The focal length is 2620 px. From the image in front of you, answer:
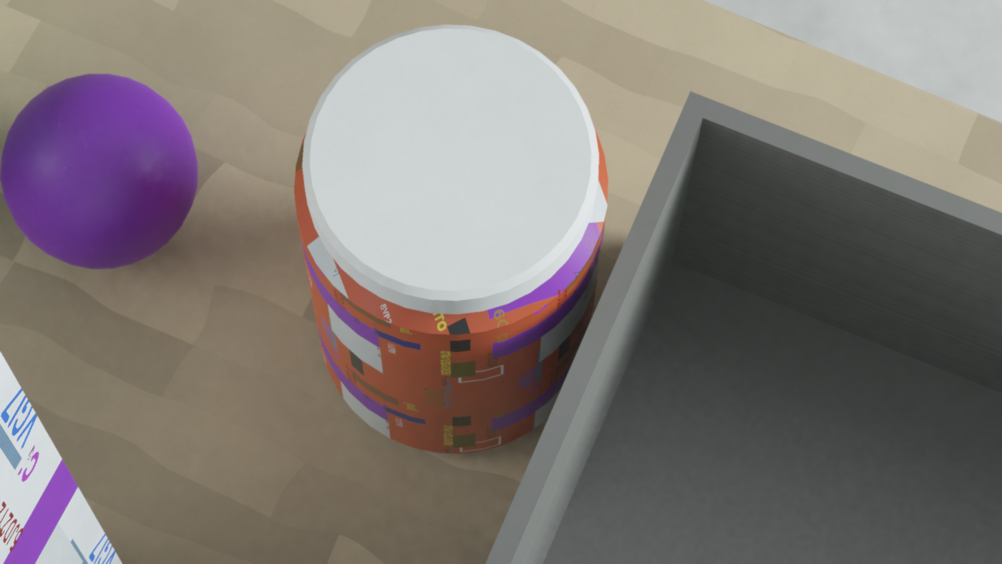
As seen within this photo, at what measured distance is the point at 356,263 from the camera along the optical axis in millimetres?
666

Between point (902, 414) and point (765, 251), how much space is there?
0.233 feet

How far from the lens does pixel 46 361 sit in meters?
0.807

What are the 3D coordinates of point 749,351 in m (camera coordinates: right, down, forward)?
(0.077, 0.022, 0.807)

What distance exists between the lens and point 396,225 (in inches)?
26.33

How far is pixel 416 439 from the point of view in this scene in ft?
2.567

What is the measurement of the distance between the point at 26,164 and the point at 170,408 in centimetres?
8.8

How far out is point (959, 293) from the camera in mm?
744

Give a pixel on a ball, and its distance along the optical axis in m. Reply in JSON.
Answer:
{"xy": [99, 171], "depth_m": 0.766}

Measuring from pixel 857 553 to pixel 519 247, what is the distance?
181mm

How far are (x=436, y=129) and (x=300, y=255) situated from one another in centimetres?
15.2

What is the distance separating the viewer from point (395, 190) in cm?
67.2

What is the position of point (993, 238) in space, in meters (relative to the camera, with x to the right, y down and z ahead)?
(0.132, -0.012, 0.700)

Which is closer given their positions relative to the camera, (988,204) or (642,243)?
(642,243)

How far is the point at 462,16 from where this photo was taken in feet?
2.775

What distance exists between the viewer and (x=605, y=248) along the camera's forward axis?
821 millimetres

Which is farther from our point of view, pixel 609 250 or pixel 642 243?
pixel 609 250
